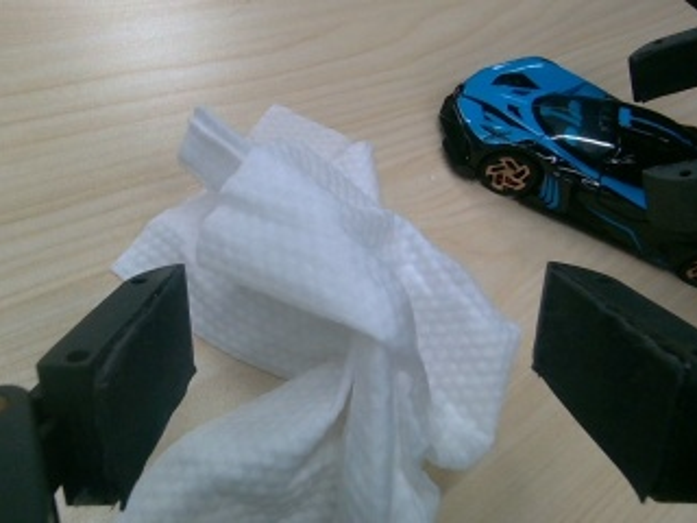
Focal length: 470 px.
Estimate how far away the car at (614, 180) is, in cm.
18.4
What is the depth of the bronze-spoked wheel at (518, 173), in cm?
17.2
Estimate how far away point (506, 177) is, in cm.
18.7
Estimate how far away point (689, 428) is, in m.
0.06
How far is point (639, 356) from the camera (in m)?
0.07
